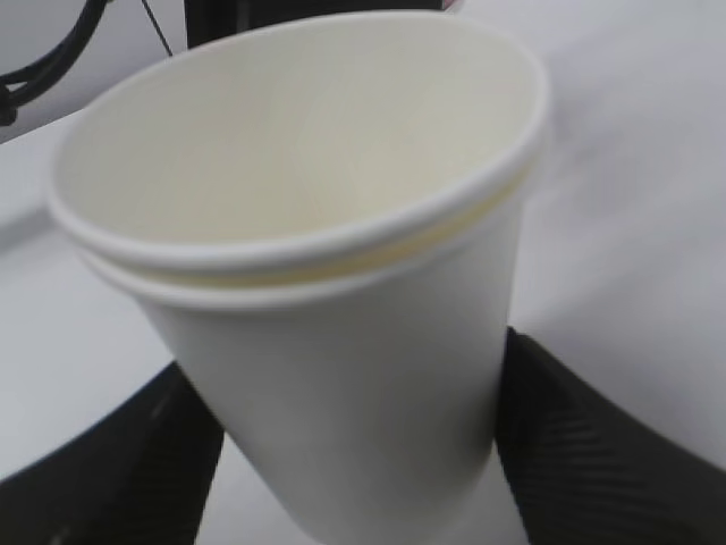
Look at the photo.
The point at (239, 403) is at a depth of 0.084 meters.
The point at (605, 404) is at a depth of 0.089 meters.
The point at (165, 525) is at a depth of 0.085 meters.
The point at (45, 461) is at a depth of 0.075 meters.
